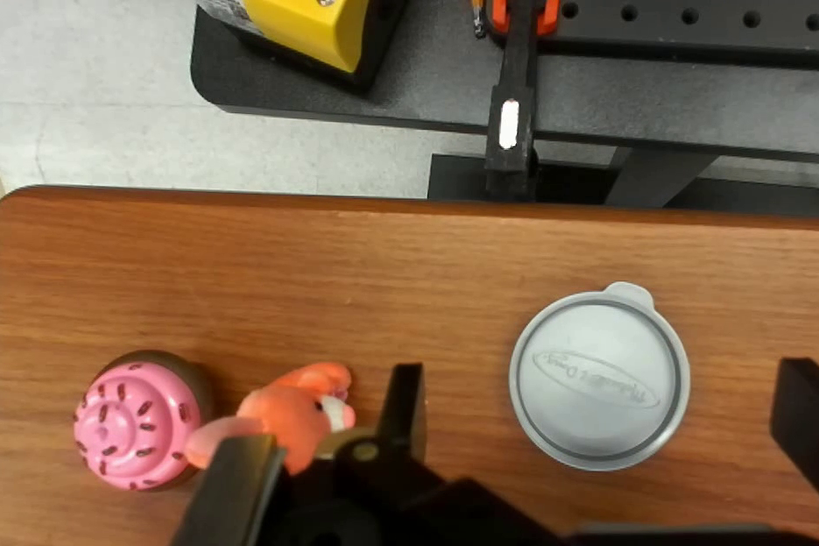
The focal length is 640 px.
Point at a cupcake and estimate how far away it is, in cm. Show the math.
Position in the image: (137, 426)
Endpoints: (115, 487), (166, 353)
Size in the image = sqrt((166 - 115)^2 + (487 - 353)^2) = 143 px
True size: about 4.9 cm
Depth = focal length * true size / size in the image = 640 * 4.9 / 143 = 21.9 cm
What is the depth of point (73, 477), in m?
0.271
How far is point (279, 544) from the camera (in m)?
0.103
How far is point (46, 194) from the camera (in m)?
0.277
